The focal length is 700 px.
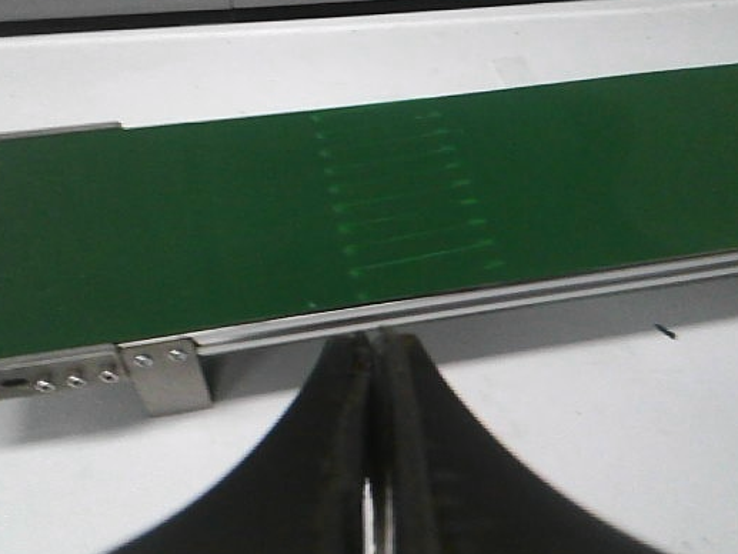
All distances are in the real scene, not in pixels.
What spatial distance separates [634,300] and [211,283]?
10.18 inches

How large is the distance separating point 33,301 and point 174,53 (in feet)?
0.972

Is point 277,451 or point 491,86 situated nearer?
point 277,451

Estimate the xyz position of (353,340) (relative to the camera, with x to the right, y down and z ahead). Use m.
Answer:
(-0.003, 0.010, 0.117)

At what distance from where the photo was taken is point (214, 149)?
409 millimetres

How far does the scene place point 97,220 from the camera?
14.73 inches

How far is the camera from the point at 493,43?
23.27 inches

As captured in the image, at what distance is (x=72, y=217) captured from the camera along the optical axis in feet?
1.231

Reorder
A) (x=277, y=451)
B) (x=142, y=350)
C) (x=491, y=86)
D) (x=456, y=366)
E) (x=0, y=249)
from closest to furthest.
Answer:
(x=277, y=451)
(x=142, y=350)
(x=0, y=249)
(x=456, y=366)
(x=491, y=86)

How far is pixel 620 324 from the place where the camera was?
428 millimetres

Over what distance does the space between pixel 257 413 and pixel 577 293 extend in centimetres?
18.3

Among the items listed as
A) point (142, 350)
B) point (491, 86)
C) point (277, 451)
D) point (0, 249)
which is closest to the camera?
point (277, 451)

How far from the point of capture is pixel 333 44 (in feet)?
1.907

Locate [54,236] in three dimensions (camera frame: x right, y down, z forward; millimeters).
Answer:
(-164, -21, 367)

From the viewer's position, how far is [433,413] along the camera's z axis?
0.301ft

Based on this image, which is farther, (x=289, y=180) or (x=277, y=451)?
(x=289, y=180)

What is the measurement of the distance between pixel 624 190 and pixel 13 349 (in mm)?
328

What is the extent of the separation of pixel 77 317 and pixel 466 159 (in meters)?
0.227

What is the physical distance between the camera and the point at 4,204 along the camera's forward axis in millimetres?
379

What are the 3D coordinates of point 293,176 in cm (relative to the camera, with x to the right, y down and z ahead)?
(-4.3, -5.8, 39.7)

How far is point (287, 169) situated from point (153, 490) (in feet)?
0.600

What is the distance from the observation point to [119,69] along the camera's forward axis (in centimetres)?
55.2

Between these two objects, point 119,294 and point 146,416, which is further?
point 146,416
